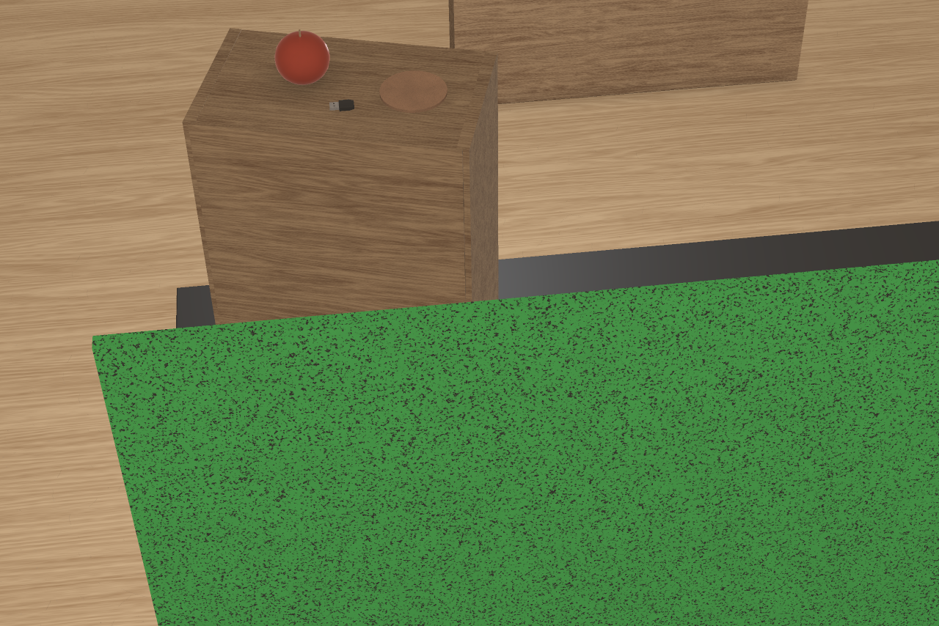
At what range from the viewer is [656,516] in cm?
222.8

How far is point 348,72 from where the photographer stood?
7.144ft

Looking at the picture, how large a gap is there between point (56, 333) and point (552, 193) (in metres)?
1.213

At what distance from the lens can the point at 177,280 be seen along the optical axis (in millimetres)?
3778

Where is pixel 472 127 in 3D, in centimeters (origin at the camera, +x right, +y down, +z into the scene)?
(0.4, -23.6, 208.6)

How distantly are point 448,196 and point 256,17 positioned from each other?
262.3cm

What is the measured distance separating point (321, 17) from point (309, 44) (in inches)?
98.61

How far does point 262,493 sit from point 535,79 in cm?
231.1

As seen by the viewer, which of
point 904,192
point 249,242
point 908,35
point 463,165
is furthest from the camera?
point 908,35

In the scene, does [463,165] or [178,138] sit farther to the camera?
[178,138]

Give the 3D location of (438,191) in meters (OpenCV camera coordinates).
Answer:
(-0.040, -0.155, 2.102)

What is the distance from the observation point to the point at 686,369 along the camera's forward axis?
2.038 metres

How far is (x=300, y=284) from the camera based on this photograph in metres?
2.258

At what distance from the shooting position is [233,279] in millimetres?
2274

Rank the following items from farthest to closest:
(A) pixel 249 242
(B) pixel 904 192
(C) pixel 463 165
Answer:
(B) pixel 904 192 → (A) pixel 249 242 → (C) pixel 463 165

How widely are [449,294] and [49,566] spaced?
4.394ft

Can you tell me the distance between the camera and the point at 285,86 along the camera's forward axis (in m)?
2.156

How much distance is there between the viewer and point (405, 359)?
197.0cm

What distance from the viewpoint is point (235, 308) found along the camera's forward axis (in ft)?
7.586

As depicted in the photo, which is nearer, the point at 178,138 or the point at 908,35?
the point at 178,138

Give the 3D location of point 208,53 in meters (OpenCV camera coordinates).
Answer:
(-0.704, -0.701, 4.447)

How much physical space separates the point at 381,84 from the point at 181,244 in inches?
71.19
